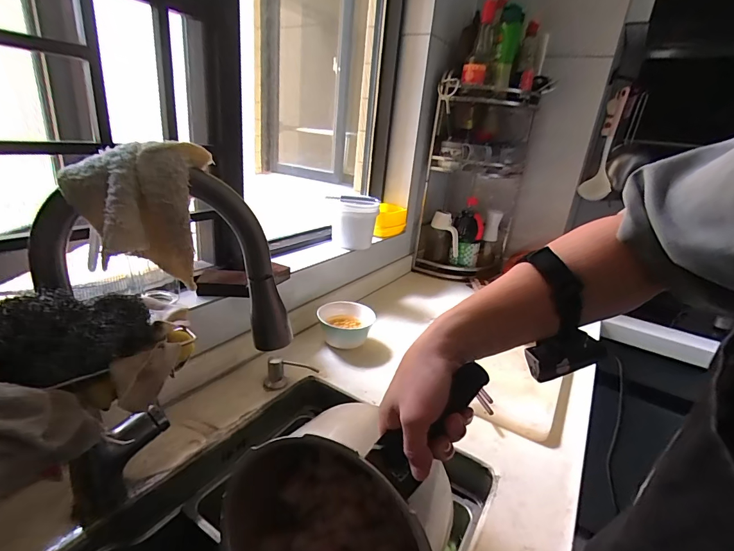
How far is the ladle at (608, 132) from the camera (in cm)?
120.4
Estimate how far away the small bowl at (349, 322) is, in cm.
87.5
